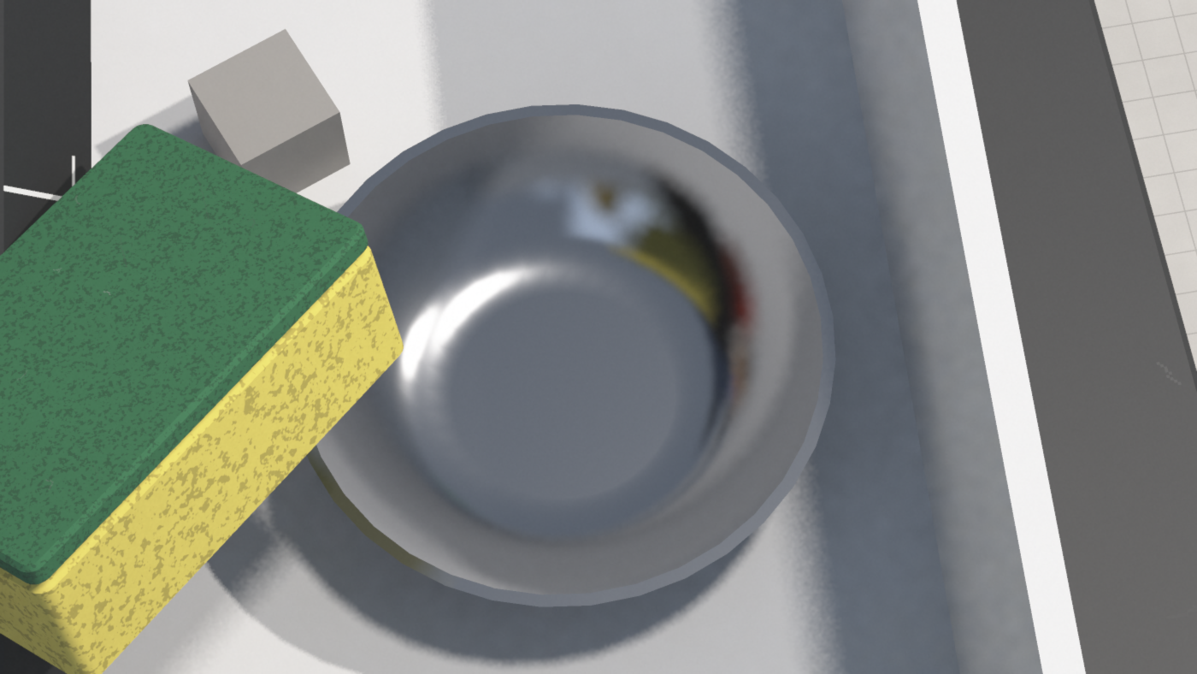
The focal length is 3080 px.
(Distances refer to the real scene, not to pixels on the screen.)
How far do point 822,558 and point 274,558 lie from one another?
134 millimetres

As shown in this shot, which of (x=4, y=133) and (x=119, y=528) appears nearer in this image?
(x=119, y=528)

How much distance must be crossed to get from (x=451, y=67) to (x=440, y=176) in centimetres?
5.2

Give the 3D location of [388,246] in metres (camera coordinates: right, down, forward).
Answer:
(-0.052, -0.022, 0.763)

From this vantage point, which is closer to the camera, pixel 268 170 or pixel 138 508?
pixel 138 508

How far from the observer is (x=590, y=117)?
762mm

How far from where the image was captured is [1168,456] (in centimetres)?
76.1

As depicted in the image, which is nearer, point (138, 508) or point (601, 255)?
point (138, 508)

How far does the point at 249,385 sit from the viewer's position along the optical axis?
0.627m

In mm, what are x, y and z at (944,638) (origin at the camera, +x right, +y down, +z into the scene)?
(83, 72, 739)

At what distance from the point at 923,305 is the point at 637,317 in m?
0.082

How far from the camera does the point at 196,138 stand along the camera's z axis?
79.9 centimetres

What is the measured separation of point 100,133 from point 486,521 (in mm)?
151

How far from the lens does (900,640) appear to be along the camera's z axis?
2.426 ft

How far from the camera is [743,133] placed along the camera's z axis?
797 millimetres

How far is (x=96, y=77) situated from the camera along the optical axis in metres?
0.807

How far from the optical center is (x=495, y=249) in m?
0.776
